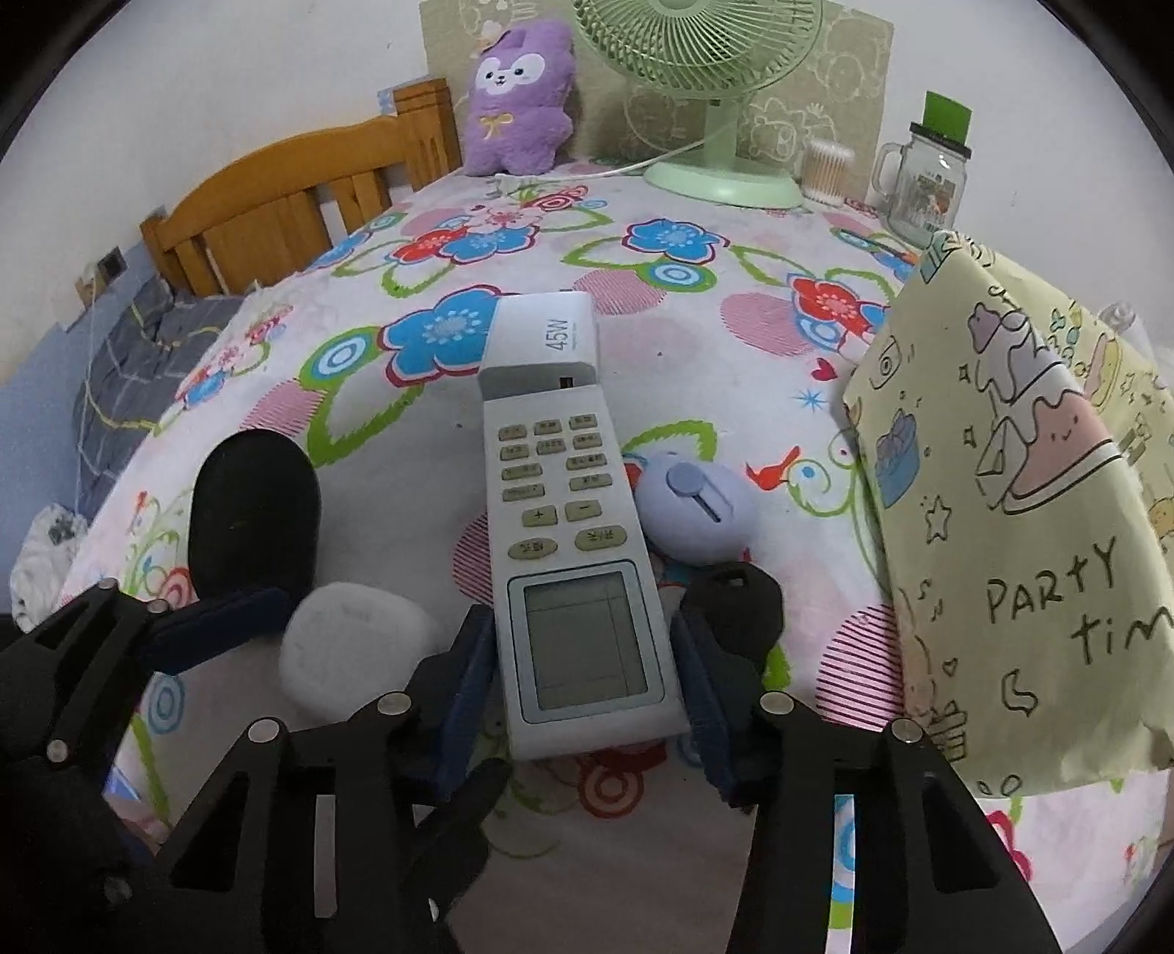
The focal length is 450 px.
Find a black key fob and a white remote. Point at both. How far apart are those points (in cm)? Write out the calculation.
Black key fob: pixel (734, 595), depth: about 12.8 cm
White remote: pixel (580, 558), depth: about 12.1 cm
Offset across the image: about 4.7 cm
Depth offset = 12.8 - 12.1 = 0.7 cm
Straight-line distance = sqrt(offset across the image^2 + depth offset^2) = sqrt(4.7^2 + 0.7^2) = 4.8 cm
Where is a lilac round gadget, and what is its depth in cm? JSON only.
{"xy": [694, 507], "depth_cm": 14.1}
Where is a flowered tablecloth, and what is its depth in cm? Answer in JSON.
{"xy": [632, 867], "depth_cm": 8.9}
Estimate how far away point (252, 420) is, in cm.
19.5
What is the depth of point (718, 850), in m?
0.090
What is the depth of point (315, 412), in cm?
19.3
